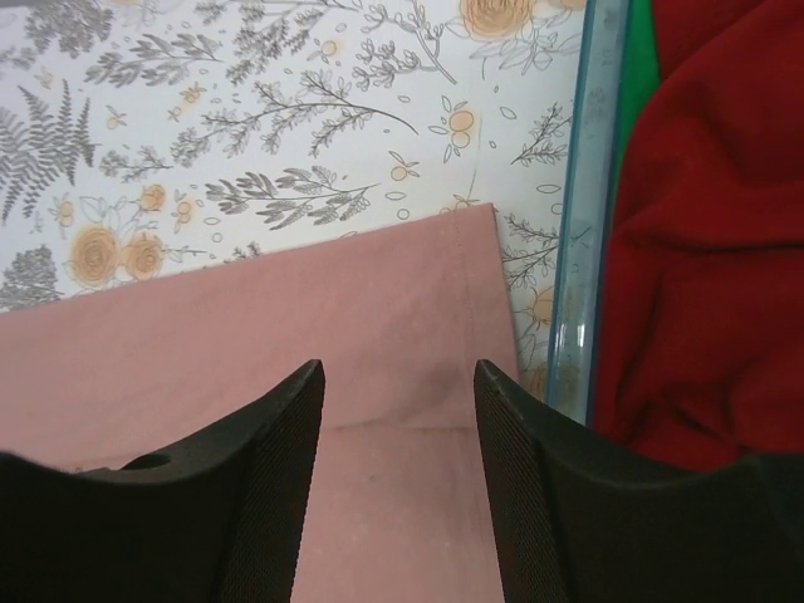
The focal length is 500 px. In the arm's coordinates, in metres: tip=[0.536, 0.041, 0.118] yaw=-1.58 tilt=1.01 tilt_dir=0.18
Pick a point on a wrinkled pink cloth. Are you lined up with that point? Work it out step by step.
Wrinkled pink cloth: at (116, 373)
Where the gripper would land if lowered vertically: (459, 367)
Gap right in the image ≈ -0.219 m
Gap up in the image ≈ -0.006 m
Image right, in the arm's axes = (cos(yaw), sin(yaw)) = (cos(-1.58), sin(-1.58)) = (-0.009, -1.000)
Image up, in the arm's axes = (-sin(yaw), cos(yaw)) = (1.000, -0.009)
Move = gap right × image right + gap up × image up = -0.219 × (-0.009, -1.000) + (-0.006) × (1.000, -0.009) = (-0.004, 0.219) m
Goal = tip + move = (0.536, 0.041) + (-0.004, 0.219) = (0.532, 0.260) m
Distance to move = √((-0.004)² + 0.219²) = 0.219 m
Lined up (within 0.02 m)? 0.219 ≥ 0.02, so no
